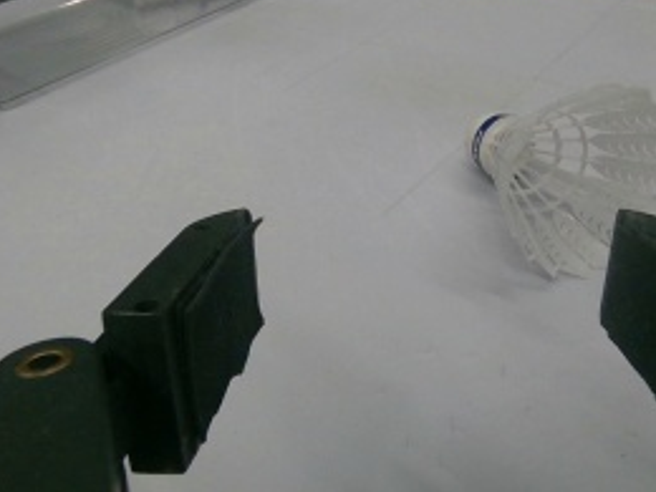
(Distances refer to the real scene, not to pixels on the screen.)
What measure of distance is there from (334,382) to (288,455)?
25 millimetres

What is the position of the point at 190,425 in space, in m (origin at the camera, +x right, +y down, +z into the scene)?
(-0.019, 0.025, 0.078)

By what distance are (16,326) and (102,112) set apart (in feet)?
0.53

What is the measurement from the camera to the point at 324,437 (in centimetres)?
15.5

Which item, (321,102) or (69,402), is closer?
(69,402)

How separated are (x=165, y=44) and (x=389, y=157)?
0.23 metres

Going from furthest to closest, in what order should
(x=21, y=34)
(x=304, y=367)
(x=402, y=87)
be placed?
(x=21, y=34), (x=402, y=87), (x=304, y=367)

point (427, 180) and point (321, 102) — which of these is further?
point (321, 102)

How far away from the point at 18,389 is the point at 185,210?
0.18 meters

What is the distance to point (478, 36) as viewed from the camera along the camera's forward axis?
1.092ft

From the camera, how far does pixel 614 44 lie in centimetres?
29.9

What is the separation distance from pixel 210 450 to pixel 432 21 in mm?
309

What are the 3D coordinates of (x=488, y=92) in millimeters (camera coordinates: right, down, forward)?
(85, -81, 280)

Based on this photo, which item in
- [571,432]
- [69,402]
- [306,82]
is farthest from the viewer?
[306,82]

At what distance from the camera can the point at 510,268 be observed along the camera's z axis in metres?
0.19

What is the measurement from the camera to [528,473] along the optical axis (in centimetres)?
13.6

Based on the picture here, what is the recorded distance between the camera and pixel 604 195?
18.4cm

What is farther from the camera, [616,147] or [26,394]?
[616,147]

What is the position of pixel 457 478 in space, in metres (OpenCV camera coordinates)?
(0.034, 0.060, 0.139)

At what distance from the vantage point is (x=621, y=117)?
0.553ft

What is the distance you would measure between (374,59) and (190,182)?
0.468 ft

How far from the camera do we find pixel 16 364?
72 mm

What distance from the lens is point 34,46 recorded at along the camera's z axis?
1.179 ft
